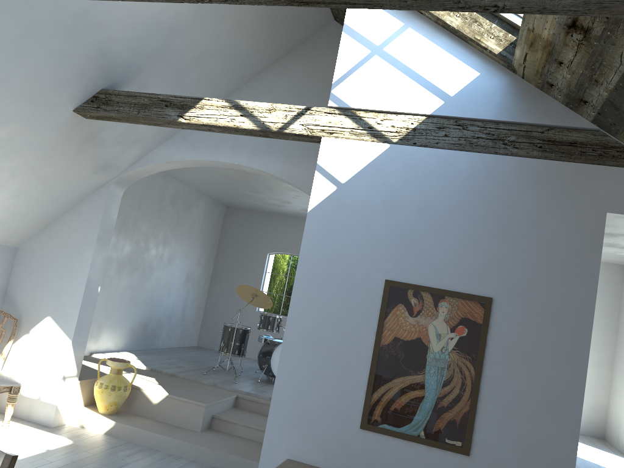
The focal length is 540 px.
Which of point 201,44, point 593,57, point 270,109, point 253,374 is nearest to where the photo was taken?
point 593,57

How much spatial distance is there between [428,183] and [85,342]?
435cm

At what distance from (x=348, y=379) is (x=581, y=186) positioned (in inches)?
81.3

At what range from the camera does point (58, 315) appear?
598 cm

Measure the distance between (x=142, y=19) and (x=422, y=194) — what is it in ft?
8.69

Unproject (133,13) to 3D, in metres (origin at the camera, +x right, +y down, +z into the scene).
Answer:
(-1.41, -1.74, 4.28)

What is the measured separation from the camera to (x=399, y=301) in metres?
3.82

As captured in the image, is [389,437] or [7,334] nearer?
[389,437]

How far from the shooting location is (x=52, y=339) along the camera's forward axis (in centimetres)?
595

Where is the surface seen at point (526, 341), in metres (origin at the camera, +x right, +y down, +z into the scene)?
(1.41, 0.71, 3.57)

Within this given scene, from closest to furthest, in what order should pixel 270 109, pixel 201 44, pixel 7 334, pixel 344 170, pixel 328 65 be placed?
1. pixel 344 170
2. pixel 270 109
3. pixel 201 44
4. pixel 328 65
5. pixel 7 334

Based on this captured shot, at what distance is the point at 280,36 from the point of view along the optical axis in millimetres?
5489

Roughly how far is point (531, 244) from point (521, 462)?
1.41 meters

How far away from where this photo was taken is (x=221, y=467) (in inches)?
217

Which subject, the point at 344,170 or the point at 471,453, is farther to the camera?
the point at 344,170

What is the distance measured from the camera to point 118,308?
8307 millimetres

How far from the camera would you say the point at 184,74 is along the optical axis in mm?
5214

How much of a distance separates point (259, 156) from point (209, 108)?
1258mm

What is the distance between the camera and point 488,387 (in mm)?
3580

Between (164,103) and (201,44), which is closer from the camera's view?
(164,103)

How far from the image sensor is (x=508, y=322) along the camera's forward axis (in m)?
3.62

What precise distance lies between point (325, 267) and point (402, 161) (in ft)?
3.17

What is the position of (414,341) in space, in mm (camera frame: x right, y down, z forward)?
(711, 745, 3744)
